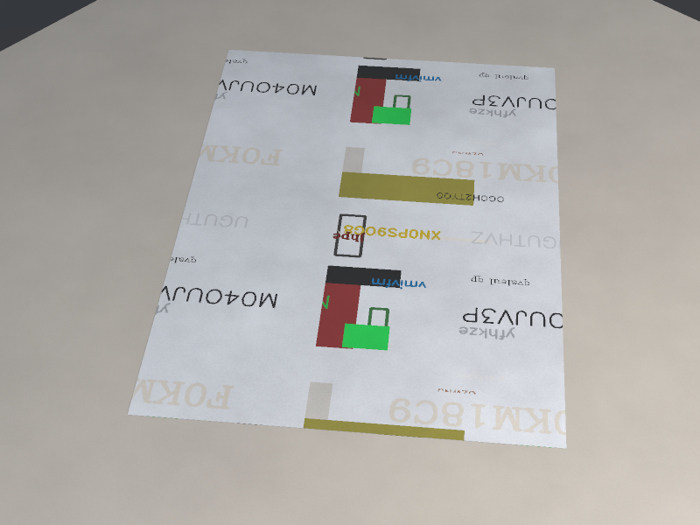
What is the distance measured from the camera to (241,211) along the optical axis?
69.8 centimetres

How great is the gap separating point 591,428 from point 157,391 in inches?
8.28

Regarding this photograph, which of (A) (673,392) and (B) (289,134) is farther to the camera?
(B) (289,134)

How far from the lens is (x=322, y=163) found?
2.383 ft

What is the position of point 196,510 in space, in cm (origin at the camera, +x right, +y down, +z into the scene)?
(-6.9, 11.2, 56.0)

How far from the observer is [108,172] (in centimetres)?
72.1

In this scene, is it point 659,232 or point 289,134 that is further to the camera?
point 289,134

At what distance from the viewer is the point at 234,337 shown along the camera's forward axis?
0.632 metres

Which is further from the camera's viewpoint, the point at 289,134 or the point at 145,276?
the point at 289,134

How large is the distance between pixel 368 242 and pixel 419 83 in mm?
146

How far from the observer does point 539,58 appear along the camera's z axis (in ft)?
2.618

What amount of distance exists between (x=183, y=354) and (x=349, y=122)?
20.2 cm

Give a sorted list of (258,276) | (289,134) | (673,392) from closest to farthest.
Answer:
(673,392)
(258,276)
(289,134)

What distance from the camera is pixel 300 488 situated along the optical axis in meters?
0.568

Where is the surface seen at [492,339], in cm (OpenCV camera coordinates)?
(7.2, 3.9, 63.1)

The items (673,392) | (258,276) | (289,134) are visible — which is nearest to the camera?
(673,392)

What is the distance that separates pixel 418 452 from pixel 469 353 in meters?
0.067

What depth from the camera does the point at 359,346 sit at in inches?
24.72

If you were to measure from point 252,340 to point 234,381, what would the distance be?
0.089 ft

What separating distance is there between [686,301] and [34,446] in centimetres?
33.8

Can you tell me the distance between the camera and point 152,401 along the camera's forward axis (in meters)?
0.603

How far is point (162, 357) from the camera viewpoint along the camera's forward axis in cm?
62.3

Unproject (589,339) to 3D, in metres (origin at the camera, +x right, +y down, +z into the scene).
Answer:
(0.122, 0.039, 0.631)
